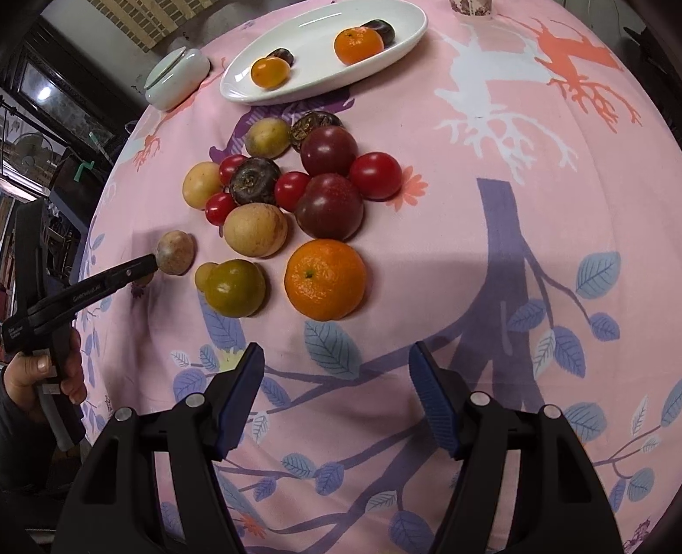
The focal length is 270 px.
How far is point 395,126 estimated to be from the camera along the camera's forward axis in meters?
0.177

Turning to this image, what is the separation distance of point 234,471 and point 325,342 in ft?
0.425

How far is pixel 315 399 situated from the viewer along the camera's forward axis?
149 millimetres

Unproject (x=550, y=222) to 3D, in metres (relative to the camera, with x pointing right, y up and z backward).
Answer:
(0.128, 0.034, -0.123)

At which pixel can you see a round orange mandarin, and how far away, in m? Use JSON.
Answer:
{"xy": [325, 278], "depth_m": 0.131}

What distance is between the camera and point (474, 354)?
12.6 centimetres

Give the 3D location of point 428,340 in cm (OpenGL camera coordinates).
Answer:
(4.8, -3.4, -13.7)

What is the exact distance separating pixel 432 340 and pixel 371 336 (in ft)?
0.115

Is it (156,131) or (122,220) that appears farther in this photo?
(156,131)

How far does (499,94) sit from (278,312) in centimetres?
24.4

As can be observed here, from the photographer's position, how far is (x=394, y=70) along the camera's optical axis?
0.635ft

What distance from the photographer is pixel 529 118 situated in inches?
5.40

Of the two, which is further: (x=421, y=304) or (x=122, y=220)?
(x=122, y=220)

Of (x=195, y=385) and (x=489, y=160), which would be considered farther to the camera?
(x=195, y=385)

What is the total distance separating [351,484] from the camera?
0.126 metres

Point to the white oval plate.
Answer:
(316, 47)

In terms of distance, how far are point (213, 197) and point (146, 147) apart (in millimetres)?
334

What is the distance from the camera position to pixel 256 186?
0.174 m

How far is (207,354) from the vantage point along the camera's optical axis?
0.185 m
